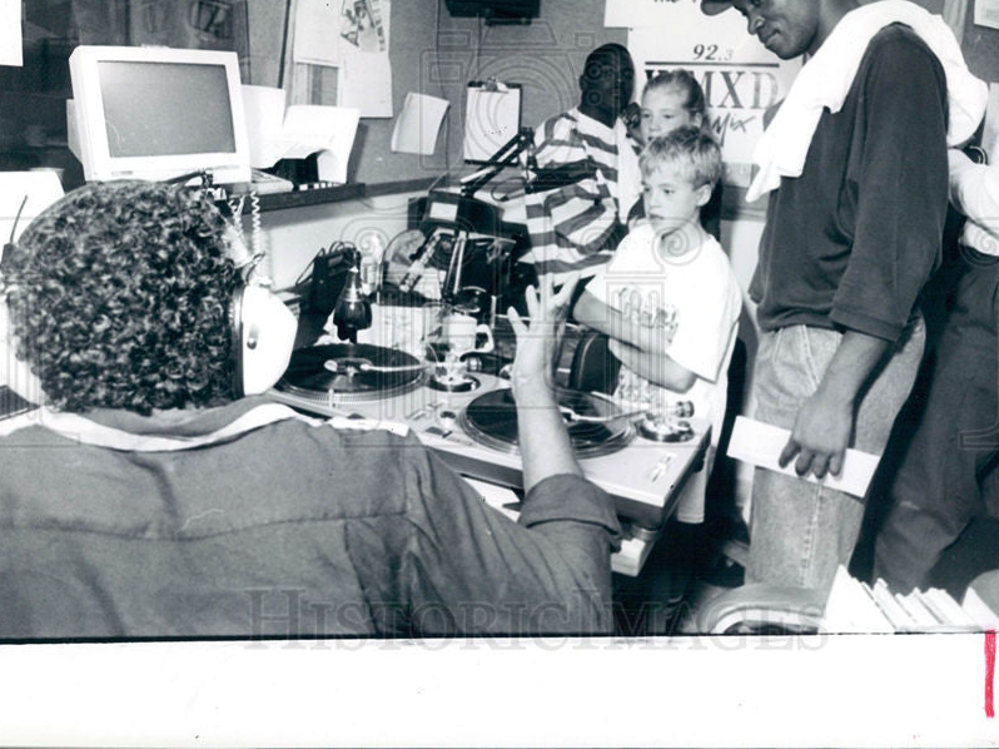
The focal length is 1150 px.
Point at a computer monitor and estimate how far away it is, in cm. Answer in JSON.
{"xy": [157, 113], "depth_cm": 206.8}
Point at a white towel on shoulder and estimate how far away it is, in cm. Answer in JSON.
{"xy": [839, 79], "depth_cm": 206.4}
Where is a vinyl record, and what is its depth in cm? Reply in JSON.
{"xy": [581, 433], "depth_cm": 212.5}
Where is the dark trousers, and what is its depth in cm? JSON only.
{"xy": [994, 413], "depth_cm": 214.0}
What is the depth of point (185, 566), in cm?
196.7
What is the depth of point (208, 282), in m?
2.013
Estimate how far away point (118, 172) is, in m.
2.049
